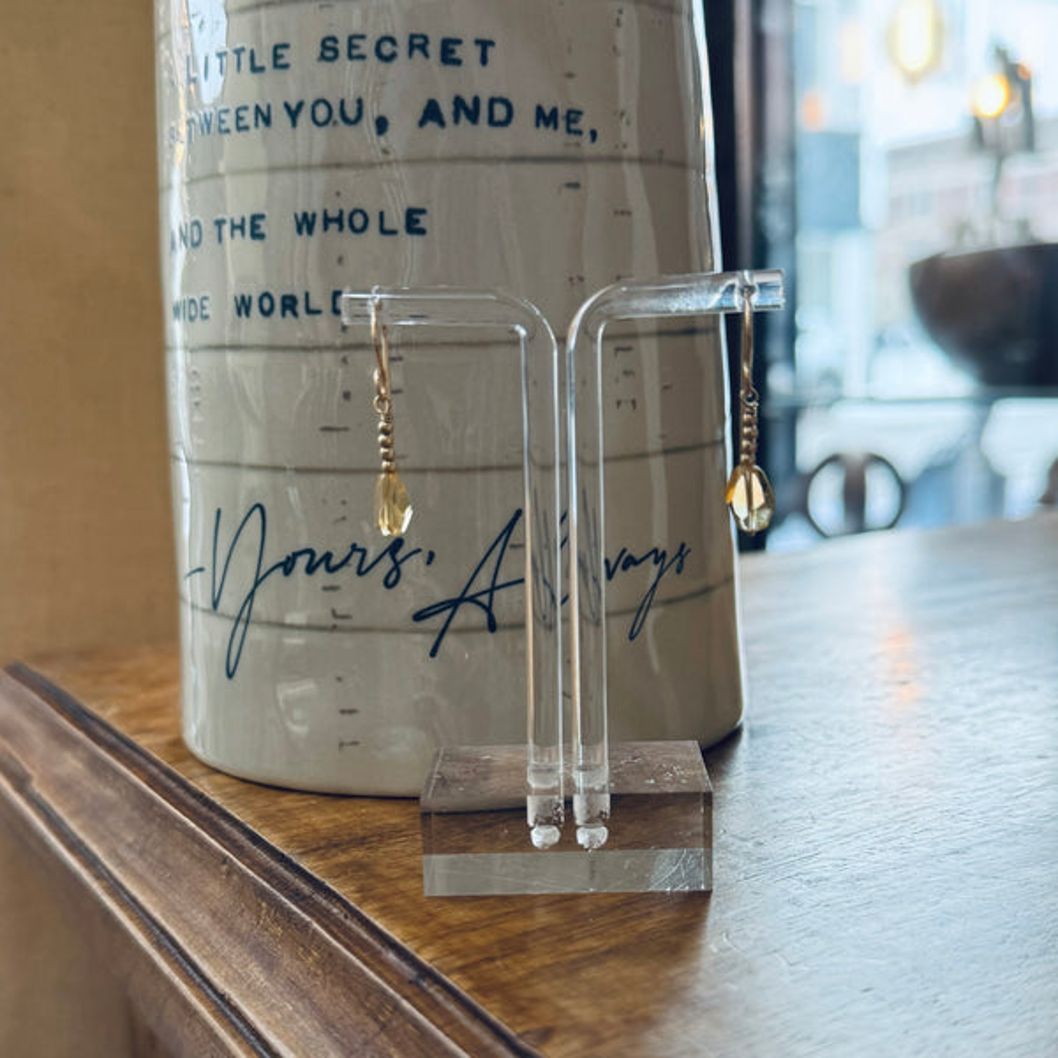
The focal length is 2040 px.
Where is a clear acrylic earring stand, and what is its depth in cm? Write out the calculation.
Position in the image: (528, 780)
Edges: (565, 891), (591, 298)
Apparent span = √((591 − 565)² + (891 − 298)²) = 594 px
Physical span ≈ 8.2 cm
Distance = focal length × physical span / apparent span = 2040 × 8.2 / 594 = 28.2 cm
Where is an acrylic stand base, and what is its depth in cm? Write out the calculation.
Position in the image: (508, 852)
Edges: (424, 831), (709, 820)
Apparent span = √((709 − 424)² + (831 − 820)²) = 285 px
Physical span ≈ 3.9 cm
Distance = focal length × physical span / apparent span = 2040 × 3.9 / 285 = 27.9 cm
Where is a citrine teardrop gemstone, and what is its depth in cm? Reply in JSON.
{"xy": [750, 498], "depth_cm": 28.1}
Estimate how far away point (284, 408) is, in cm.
30.8
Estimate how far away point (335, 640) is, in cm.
31.0
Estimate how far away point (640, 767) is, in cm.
29.3
